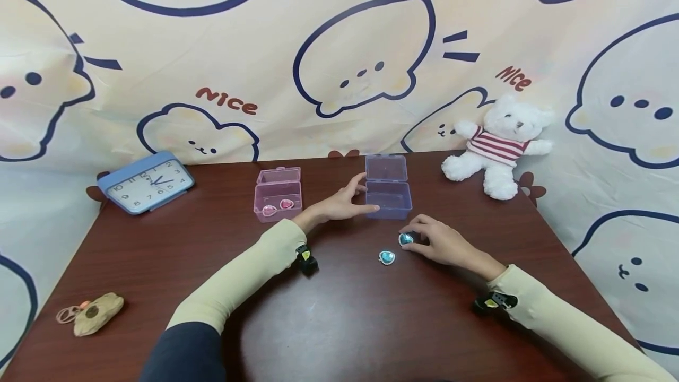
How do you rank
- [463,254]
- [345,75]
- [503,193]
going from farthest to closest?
[503,193] → [345,75] → [463,254]

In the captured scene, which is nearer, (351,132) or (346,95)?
(346,95)

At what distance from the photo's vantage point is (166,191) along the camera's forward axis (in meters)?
0.567

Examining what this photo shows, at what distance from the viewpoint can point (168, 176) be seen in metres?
0.551

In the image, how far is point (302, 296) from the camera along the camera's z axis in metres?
0.455

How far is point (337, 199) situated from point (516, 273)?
32.6cm

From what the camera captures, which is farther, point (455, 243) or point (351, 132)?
point (351, 132)

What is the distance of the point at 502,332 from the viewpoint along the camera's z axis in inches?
17.50

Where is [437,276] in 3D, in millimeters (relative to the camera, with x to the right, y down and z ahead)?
(176, 181, 486)

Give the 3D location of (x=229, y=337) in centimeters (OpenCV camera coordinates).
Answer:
(-19.1, 26.5, 41.4)

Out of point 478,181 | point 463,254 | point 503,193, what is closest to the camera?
point 463,254

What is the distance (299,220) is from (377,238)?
0.610ft

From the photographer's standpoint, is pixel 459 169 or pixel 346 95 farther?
pixel 459 169

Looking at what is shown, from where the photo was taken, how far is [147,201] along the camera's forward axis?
21.52 inches

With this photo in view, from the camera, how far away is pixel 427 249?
1.562 ft

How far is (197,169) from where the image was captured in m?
0.659

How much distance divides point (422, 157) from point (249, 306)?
1.928ft

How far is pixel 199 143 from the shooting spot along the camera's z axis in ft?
1.908

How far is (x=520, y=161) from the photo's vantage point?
667mm

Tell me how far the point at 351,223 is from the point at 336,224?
33 millimetres

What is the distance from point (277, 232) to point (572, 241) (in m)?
0.621

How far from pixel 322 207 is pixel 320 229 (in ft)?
0.369

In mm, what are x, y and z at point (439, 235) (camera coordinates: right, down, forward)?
(171, 89, 463)
